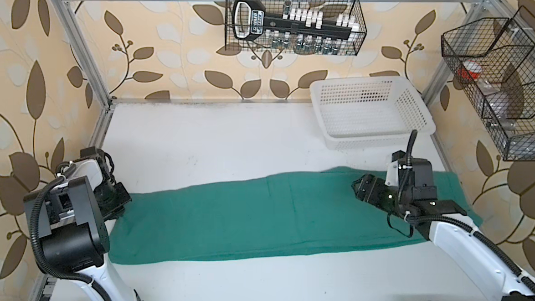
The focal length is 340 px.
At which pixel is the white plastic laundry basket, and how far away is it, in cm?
(379, 111), 119.8 cm
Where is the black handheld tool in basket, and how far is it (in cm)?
(251, 19), 86.1 cm
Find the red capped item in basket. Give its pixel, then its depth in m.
(470, 67), 0.890 m
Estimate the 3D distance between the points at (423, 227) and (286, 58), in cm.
69.1
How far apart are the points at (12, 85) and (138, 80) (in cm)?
44.5
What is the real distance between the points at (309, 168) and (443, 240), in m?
0.51
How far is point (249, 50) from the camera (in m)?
1.12
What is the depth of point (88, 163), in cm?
68.4
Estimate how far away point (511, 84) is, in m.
0.82
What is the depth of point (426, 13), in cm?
100.1
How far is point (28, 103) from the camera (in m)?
0.84
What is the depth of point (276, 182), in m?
1.00
